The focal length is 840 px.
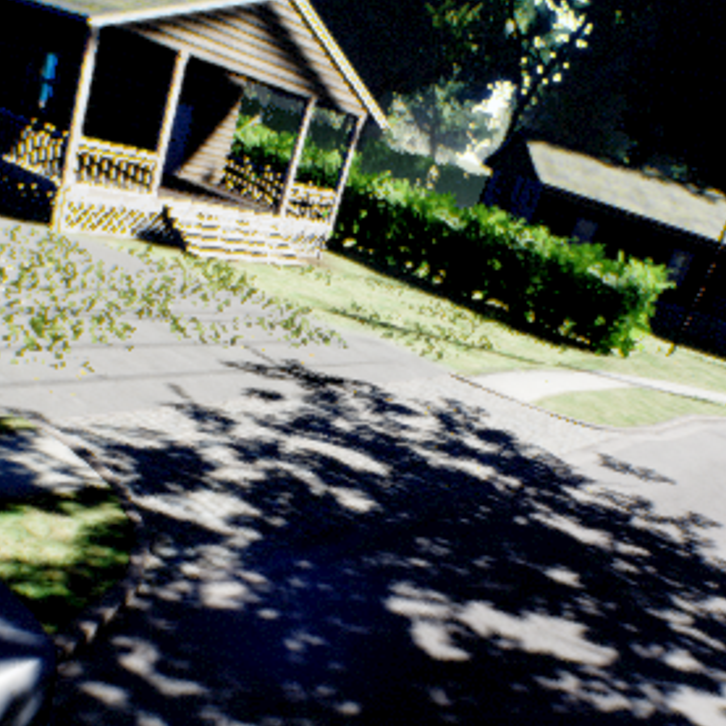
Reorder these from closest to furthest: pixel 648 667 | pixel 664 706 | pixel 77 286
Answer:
pixel 664 706 < pixel 648 667 < pixel 77 286

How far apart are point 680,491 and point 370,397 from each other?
5.61 m

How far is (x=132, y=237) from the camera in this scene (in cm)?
2099

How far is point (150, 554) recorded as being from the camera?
7.30 m

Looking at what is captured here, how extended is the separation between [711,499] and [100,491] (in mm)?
10948

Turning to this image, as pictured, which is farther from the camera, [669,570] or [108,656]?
[669,570]

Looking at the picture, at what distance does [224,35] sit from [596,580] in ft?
53.9

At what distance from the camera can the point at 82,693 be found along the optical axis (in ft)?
17.7

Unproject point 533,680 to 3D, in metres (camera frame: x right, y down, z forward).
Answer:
(1.51, 2.84, 7.24)

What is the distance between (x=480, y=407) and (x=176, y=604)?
381 inches

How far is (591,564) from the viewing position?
1015cm

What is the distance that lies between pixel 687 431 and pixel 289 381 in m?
10.7

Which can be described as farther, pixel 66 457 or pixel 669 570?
pixel 669 570

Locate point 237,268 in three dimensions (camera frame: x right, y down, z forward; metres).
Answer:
(-3.21, -2.29, 21.55)

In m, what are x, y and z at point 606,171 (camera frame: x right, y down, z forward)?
(11.81, -9.06, 42.10)

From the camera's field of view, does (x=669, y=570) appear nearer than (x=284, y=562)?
No

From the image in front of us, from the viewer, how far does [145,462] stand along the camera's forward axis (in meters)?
8.96

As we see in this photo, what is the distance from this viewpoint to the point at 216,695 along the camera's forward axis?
576 cm

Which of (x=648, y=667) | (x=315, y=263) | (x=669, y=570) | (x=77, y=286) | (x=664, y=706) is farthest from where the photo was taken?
(x=315, y=263)

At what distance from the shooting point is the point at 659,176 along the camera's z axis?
44253 millimetres

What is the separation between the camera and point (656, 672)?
8.07 m

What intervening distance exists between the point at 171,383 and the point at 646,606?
687 cm

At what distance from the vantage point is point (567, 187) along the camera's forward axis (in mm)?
38393
